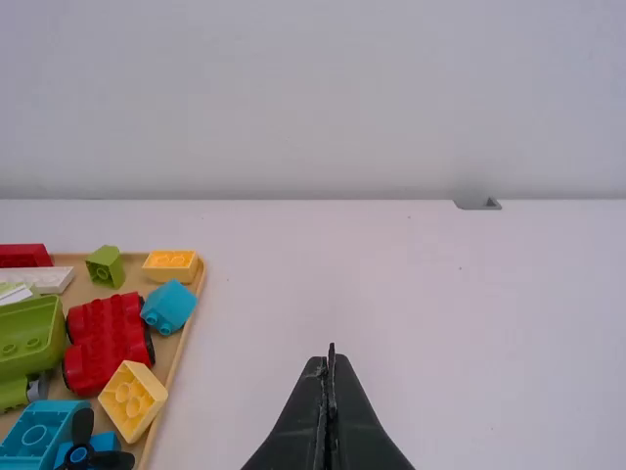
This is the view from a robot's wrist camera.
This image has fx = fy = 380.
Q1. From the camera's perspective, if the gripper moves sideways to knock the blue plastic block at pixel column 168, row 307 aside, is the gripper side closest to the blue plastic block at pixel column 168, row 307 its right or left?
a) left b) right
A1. a

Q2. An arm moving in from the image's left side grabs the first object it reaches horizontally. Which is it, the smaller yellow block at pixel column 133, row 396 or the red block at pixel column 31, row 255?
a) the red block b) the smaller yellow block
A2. a

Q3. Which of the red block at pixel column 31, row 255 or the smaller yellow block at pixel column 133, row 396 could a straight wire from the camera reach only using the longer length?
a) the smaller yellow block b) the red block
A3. b

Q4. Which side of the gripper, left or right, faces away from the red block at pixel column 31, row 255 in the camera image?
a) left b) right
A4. b

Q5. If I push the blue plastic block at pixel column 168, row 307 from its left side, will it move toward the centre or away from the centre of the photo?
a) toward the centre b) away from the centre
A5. a

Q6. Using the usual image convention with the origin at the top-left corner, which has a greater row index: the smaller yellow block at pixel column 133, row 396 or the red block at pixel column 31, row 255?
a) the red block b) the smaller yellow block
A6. b

